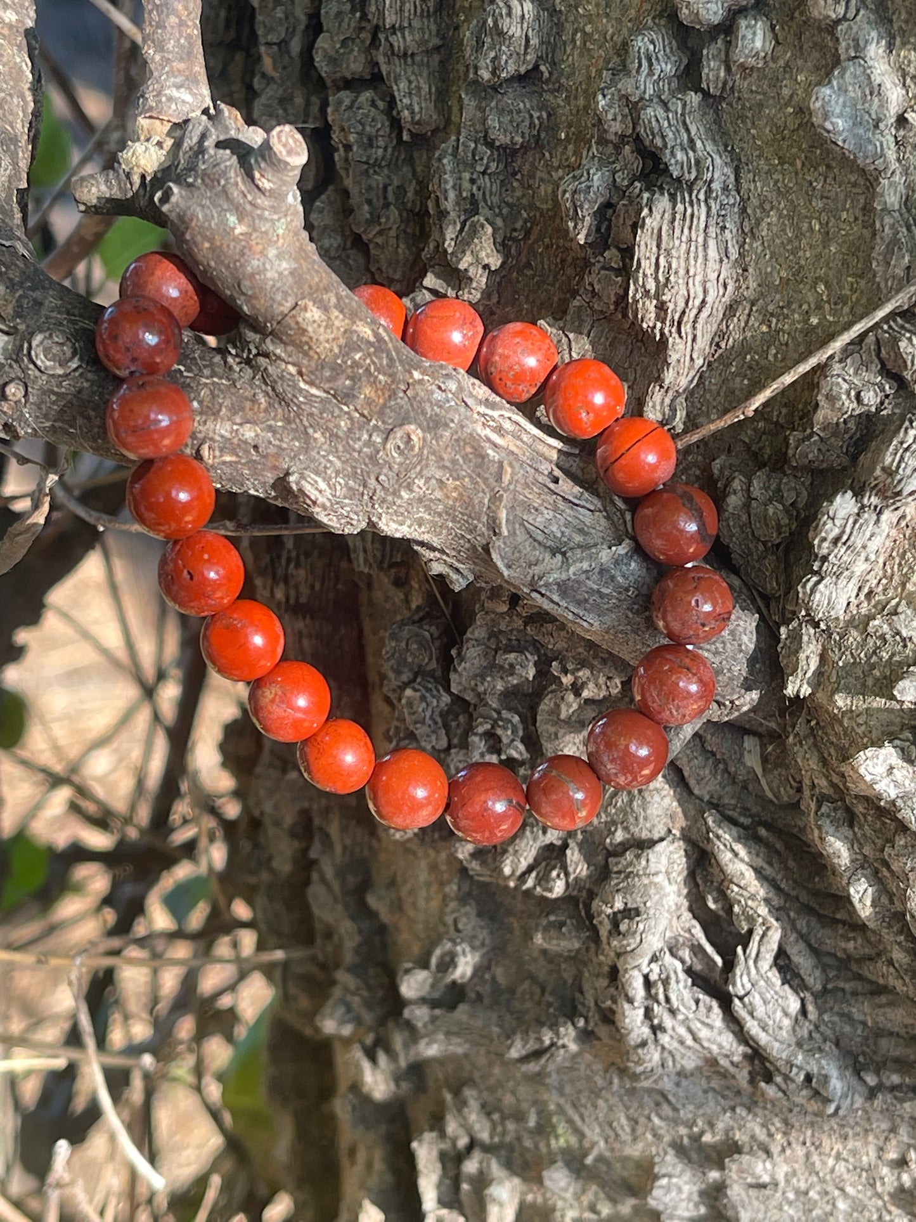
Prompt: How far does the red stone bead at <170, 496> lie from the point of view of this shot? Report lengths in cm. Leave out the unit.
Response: 15.4

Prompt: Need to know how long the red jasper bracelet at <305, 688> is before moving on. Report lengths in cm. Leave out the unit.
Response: 7.2

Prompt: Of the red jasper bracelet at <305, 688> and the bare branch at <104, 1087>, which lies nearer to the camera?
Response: red jasper bracelet

